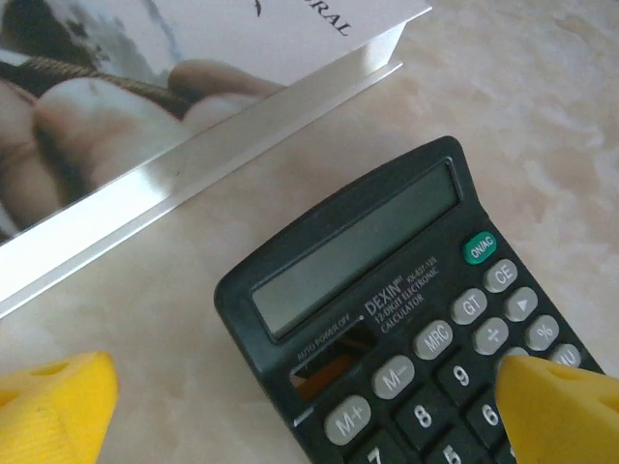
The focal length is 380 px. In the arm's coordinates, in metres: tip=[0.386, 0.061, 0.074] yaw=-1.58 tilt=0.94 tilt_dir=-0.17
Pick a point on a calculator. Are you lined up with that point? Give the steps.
Calculator: pixel (374, 318)
Spot straight below the gripper: (286, 384)
Error right in the picture ≈ 0.031 m
Error up in the picture ≈ 0.023 m
Picture right, in the arm's axes = (cos(yaw), sin(yaw)) = (cos(-1.58), sin(-1.58)) = (-0.009, -1.000)
Picture up, in the arm's axes = (-sin(yaw), cos(yaw)) = (1.000, -0.009)
Move = error right × picture right + error up × picture up = 0.031 × (-0.009, -1.000) + 0.023 × (1.000, -0.009) = (0.023, -0.031) m
New position = tip + move = (0.386, 0.061) + (0.023, -0.031) = (0.409, 0.030) m
Length of the move = √(0.023² + (-0.031)²) = 0.039 m
Lined up (within 0.02 m)? 0.039 ≥ 0.02, so no
